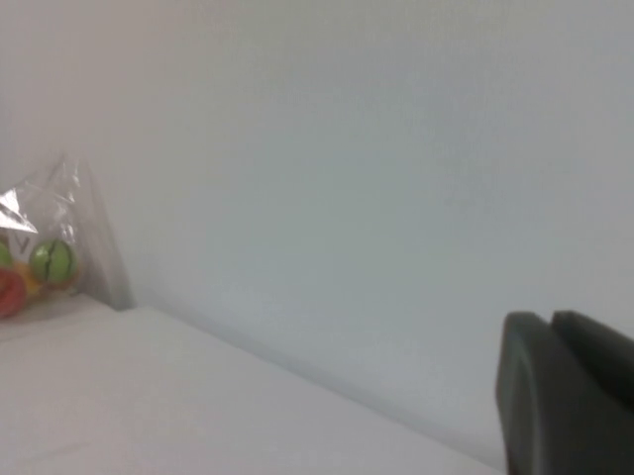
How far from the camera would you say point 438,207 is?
605 millimetres

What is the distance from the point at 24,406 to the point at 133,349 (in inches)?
8.24

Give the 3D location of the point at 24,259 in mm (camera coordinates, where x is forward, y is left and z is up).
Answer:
(1160, 547, -29)

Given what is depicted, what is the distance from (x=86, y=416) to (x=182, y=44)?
19.65 inches

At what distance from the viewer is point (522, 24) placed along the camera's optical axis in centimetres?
51.7

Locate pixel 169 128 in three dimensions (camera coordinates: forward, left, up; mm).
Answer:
(883, 205, 172)

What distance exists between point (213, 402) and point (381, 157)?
364 mm

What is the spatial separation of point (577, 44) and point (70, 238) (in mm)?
948

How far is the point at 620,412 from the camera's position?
0.078 metres

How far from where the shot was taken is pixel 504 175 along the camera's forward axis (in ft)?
1.810

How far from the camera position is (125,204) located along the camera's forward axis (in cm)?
101.0

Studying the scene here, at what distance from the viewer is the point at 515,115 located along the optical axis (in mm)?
534

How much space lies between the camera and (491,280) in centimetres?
58.1

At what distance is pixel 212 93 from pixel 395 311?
1.255 feet

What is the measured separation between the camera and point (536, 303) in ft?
1.820

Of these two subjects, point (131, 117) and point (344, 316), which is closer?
point (344, 316)

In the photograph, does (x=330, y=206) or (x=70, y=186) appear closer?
(x=330, y=206)

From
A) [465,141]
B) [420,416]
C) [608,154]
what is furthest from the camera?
[420,416]

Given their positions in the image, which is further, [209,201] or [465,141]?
[209,201]

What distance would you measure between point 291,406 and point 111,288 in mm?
498

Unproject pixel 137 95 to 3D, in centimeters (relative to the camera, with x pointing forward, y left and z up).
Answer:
(92.3, 26.3, 22.9)

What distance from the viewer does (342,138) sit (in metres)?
0.671

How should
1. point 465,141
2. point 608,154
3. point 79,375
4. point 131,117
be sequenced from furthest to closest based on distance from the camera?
point 131,117, point 79,375, point 465,141, point 608,154
